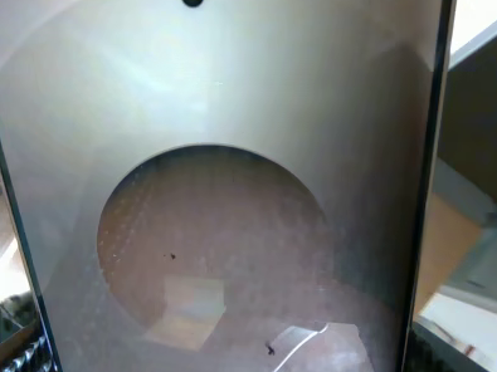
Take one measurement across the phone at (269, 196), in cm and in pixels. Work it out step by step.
Actual span ~ 8.7 cm
Edges: (6, 196), (425, 196)
Span in pixels = 425 - 6 = 419 px
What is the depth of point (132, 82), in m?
0.077
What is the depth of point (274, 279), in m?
0.091
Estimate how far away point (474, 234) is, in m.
0.988
